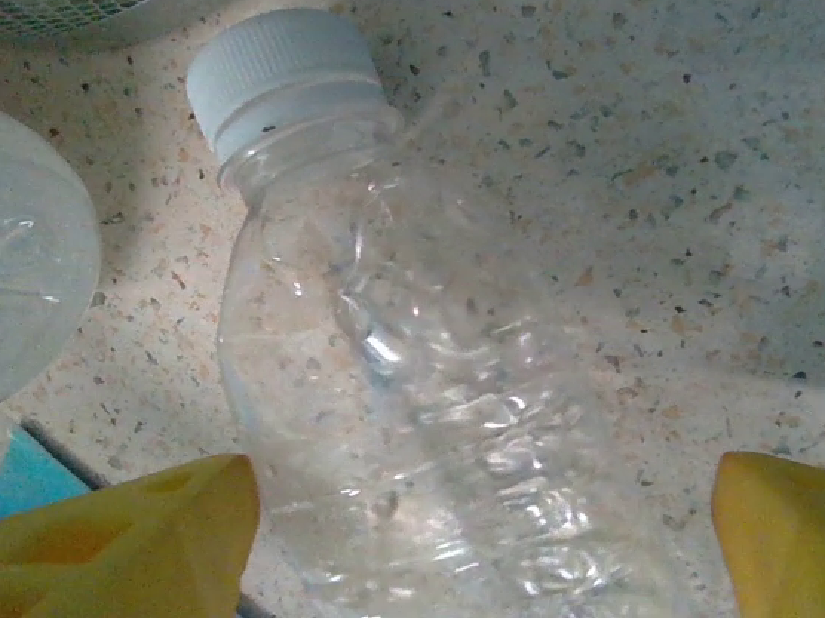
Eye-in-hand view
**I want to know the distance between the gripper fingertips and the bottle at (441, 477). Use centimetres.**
3.4 cm

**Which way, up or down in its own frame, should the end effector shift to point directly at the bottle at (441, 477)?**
down

